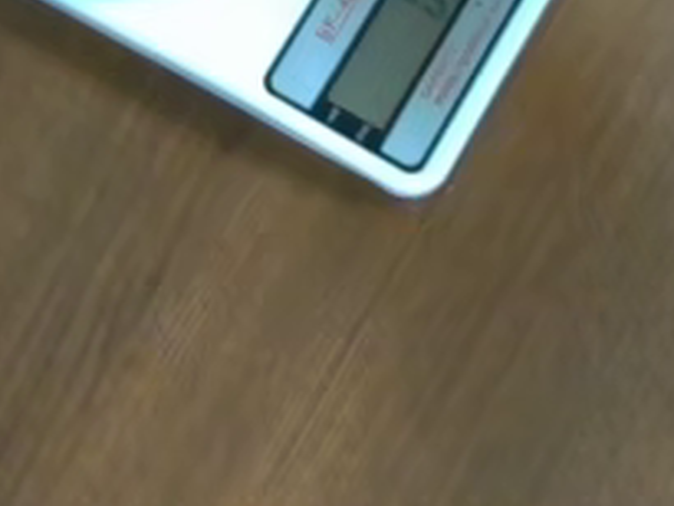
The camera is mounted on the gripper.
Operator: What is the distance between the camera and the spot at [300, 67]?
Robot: 12.9 inches.
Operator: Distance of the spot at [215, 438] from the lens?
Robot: 12.9 inches.
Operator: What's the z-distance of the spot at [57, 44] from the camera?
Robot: 14.2 inches.
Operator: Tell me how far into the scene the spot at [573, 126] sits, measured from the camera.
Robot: 13.3 inches.
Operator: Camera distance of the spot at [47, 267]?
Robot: 13.5 inches.
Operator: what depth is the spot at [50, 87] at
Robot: 14.0 inches.
